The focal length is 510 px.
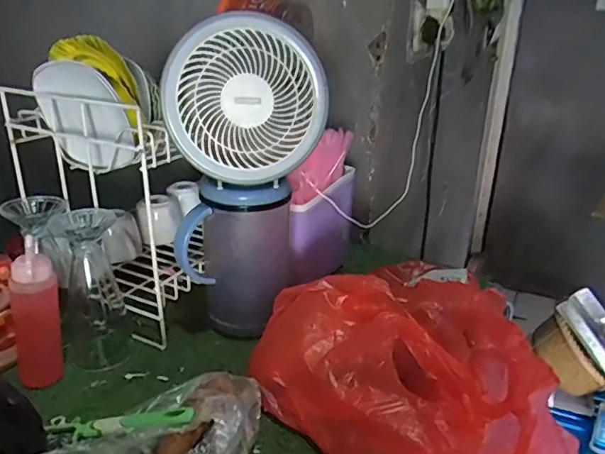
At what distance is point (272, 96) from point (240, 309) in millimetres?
323

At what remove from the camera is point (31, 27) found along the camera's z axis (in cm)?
159.1

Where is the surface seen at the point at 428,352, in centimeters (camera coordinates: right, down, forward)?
(12.4, 12.3, 50.4)

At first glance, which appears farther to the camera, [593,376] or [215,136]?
[593,376]

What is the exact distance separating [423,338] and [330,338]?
9.6 cm

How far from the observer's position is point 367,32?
37.25 inches

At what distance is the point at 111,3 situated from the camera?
1.448 metres

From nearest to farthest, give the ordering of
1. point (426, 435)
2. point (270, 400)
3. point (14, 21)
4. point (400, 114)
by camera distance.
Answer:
point (426, 435) → point (270, 400) → point (400, 114) → point (14, 21)

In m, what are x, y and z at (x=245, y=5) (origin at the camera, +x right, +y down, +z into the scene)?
(-0.106, -0.410, 0.948)

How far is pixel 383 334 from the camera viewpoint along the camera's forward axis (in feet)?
1.639

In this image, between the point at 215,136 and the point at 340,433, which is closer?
the point at 340,433

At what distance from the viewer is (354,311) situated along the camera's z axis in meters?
0.548

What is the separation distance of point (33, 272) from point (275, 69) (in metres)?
0.354

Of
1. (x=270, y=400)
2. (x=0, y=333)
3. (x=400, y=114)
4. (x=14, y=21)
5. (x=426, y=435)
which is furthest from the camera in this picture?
(x=14, y=21)

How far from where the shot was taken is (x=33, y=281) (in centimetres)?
56.7

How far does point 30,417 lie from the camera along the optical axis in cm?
47.4

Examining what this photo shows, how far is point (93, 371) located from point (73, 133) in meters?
0.311

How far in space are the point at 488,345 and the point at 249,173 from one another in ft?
1.110

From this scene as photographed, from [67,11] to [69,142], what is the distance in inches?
41.90

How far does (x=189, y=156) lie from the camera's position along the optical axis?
0.604 meters

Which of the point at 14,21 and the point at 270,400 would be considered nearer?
the point at 270,400

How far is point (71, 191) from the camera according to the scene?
2.257ft

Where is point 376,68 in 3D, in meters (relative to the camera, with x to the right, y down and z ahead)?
(0.137, -0.294, 0.949)
